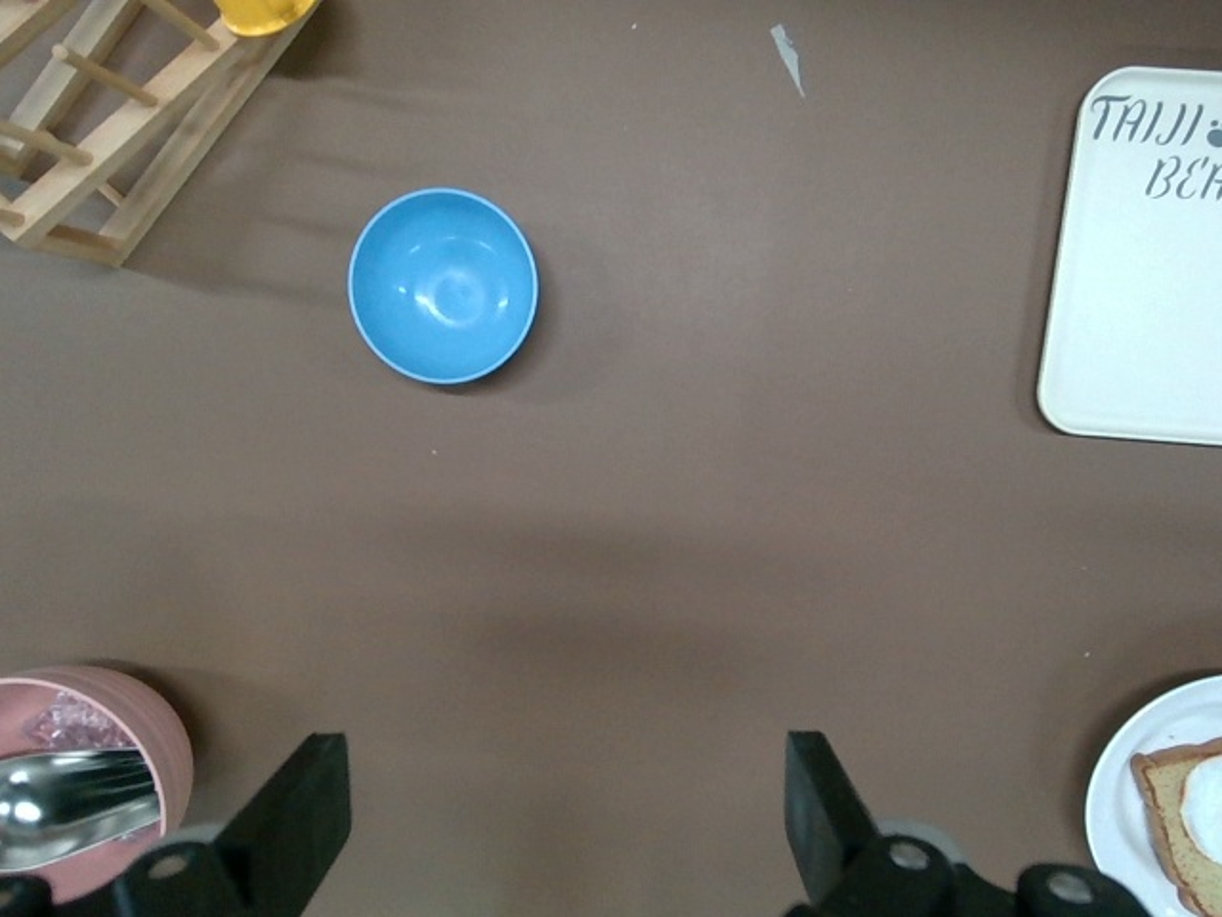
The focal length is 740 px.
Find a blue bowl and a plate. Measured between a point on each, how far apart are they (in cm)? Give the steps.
Blue bowl: at (443, 277), depth ≈ 55.4 cm
Plate: at (1131, 367), depth ≈ 56.0 cm
Offset in the image plane ≈ 52.7 cm
Depth offset = 56.0 − 55.4 = 0.6 cm
Straight-line distance = √(offset in the image plane² + depth offset²) = √(52.7² + 0.6²) = 52.7 cm
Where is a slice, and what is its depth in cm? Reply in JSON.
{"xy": [1159, 772], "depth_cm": 57.3}
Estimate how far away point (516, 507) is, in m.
0.591
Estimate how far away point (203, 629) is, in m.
0.613
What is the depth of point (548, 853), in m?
0.629
